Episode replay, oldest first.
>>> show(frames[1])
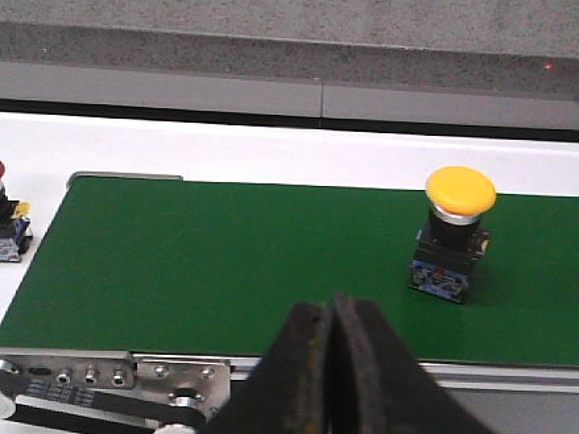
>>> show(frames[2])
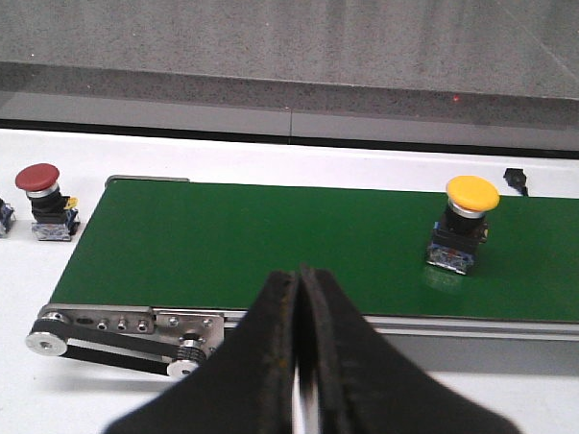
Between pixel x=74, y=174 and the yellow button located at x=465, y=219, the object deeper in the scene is pixel x=74, y=174.
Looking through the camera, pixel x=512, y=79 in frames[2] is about 608 mm away.
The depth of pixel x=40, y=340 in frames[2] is 330 mm.
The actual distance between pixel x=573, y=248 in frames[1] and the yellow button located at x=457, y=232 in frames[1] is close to 120 mm.
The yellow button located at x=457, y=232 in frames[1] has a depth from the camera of 347 mm.
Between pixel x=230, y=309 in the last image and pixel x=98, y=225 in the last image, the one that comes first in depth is pixel x=230, y=309 in the last image.
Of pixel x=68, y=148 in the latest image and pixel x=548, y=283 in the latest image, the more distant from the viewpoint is pixel x=68, y=148 in the latest image.
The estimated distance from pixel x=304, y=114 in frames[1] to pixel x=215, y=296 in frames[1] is 304 mm.
